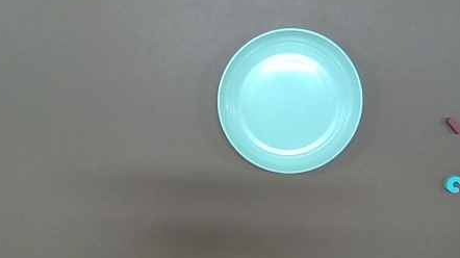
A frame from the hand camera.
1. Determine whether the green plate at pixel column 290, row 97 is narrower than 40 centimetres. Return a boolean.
True
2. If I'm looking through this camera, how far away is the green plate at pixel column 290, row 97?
0.569 metres
